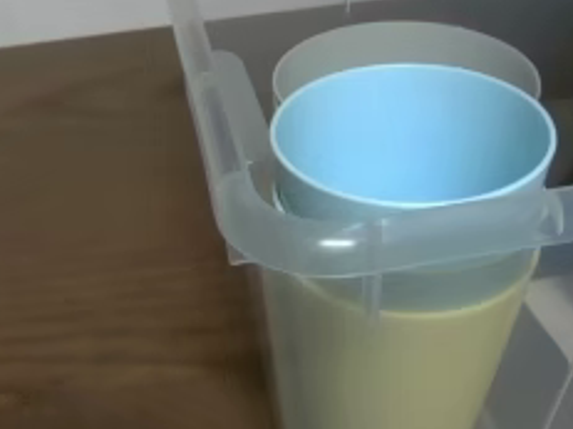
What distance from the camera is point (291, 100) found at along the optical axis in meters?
0.24

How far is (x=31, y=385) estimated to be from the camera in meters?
0.32

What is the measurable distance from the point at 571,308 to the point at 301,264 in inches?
3.38

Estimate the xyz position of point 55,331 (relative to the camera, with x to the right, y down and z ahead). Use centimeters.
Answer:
(-10.2, 5.1, 34.8)

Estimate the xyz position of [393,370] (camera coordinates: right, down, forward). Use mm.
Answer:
(28, 42, 222)

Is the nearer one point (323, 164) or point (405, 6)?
point (323, 164)

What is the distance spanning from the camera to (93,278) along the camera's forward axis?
0.38m

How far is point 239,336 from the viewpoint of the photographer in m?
0.34

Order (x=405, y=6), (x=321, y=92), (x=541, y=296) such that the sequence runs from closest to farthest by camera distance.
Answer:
(x=541, y=296), (x=321, y=92), (x=405, y=6)

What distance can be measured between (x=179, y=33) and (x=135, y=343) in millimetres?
139

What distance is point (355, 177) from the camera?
0.26 metres

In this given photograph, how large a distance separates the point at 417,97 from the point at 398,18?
201 millimetres

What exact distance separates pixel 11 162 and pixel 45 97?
0.250 feet

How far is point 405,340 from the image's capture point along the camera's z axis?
213 mm

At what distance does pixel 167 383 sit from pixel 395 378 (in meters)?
0.13

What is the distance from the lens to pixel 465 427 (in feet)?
0.82

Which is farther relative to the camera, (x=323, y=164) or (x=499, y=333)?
(x=323, y=164)

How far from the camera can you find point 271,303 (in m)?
0.22

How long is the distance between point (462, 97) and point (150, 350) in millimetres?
170

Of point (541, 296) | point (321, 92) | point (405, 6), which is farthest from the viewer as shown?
point (405, 6)

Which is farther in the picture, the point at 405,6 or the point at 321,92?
the point at 405,6

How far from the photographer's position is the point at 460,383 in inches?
9.10

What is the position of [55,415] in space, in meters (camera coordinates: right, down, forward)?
(-0.091, 0.078, 0.310)
